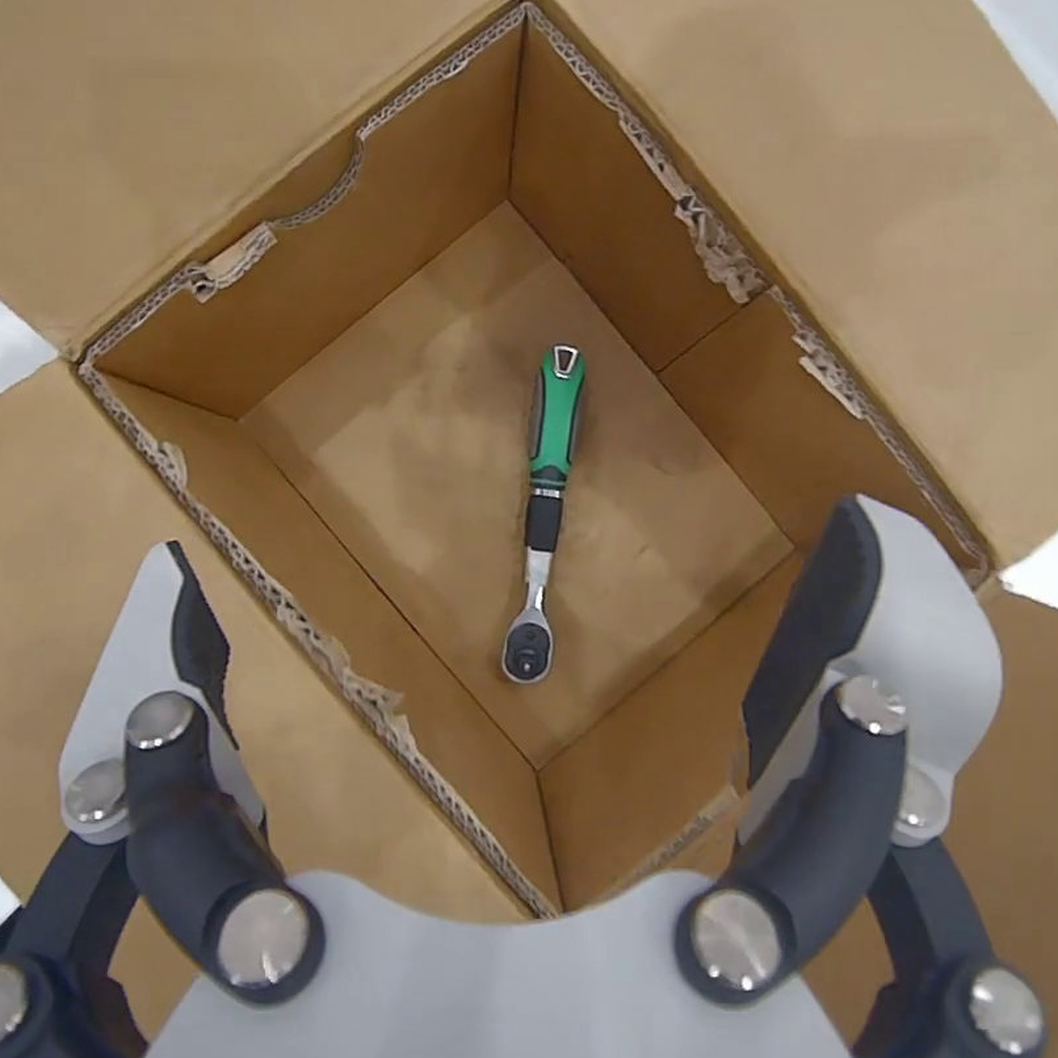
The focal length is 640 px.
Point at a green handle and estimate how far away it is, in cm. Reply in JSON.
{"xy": [557, 403], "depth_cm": 36.8}
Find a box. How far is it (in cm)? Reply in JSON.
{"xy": [225, 85], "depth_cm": 21.6}
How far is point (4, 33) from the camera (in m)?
0.188
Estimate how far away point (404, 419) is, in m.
0.386
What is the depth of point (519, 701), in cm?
38.7
